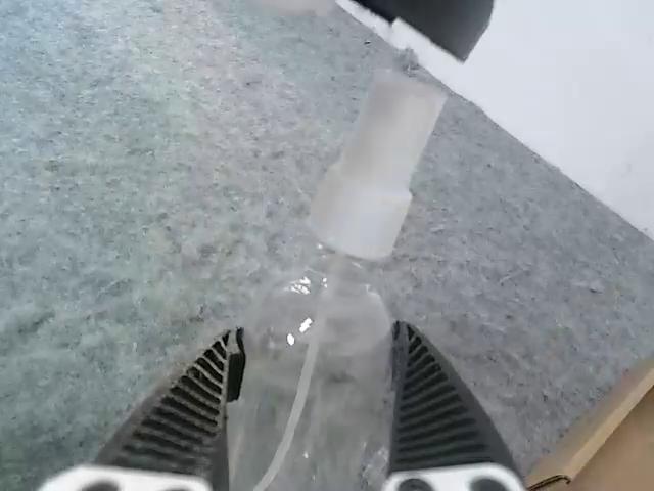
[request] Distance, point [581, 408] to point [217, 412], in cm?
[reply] 25.3 cm
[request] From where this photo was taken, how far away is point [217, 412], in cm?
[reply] 9.5 cm
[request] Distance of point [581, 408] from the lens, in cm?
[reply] 27.3 cm
